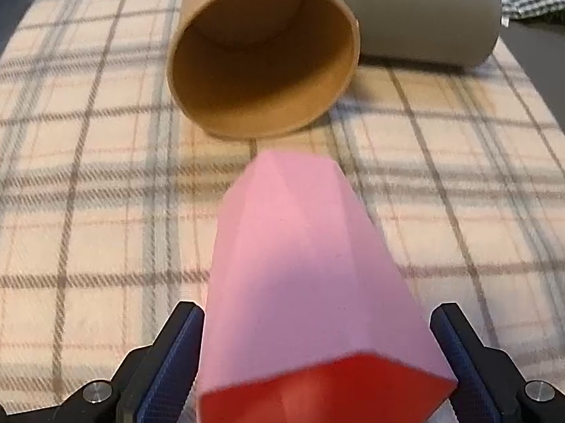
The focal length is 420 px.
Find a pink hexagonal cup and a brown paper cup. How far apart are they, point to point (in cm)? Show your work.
Pink hexagonal cup: pixel (323, 361), depth ≈ 7.7 cm
Brown paper cup: pixel (262, 56), depth ≈ 24.3 cm
Offset across the image ≈ 12.5 cm
Depth offset = 24.3 - 7.7 = 16.6 cm
Straight-line distance = sqrt(offset across the image^2 + depth offset^2) = sqrt(12.5^2 + 16.6^2) = 20.8 cm
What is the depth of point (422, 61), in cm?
26.8
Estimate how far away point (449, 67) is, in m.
0.270
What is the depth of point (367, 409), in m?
0.085
